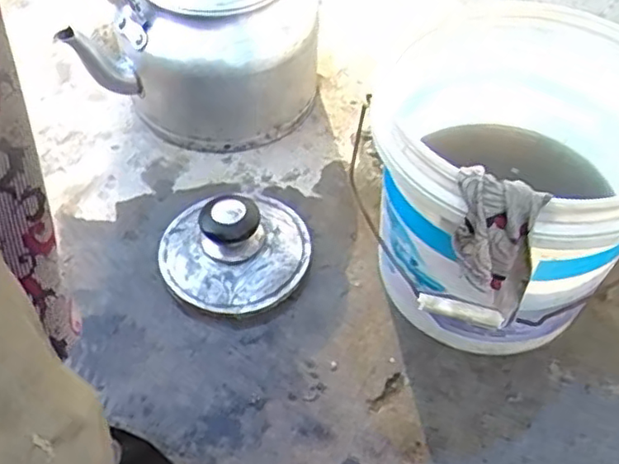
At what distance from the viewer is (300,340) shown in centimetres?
55.1

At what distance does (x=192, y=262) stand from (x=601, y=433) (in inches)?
14.09

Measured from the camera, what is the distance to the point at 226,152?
0.69m

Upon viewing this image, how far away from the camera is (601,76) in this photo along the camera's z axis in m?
0.56

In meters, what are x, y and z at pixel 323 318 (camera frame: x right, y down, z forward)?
(0.012, 0.075, 0.569)

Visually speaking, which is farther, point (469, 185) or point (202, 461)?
point (202, 461)

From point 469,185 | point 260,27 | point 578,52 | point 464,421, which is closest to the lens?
point 469,185

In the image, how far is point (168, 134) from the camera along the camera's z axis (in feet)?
2.27

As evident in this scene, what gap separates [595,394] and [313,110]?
40.0 centimetres

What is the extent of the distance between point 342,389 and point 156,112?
1.128 ft

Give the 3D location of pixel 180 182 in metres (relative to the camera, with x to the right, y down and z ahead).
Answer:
(-0.131, -0.051, 0.666)

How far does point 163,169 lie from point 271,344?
0.769ft

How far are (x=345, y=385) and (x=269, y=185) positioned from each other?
0.23 metres

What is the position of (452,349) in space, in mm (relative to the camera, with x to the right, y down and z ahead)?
(120, 98, 546)

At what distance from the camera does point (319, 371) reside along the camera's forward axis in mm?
534

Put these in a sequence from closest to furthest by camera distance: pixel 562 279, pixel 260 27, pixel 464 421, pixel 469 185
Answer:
pixel 469 185 → pixel 562 279 → pixel 464 421 → pixel 260 27

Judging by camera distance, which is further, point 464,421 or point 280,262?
point 280,262

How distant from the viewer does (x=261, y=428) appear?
0.50 m

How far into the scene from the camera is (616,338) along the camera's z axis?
553 mm

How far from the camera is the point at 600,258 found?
0.43 m

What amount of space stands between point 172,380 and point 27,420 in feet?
0.94

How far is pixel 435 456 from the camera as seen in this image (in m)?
0.49
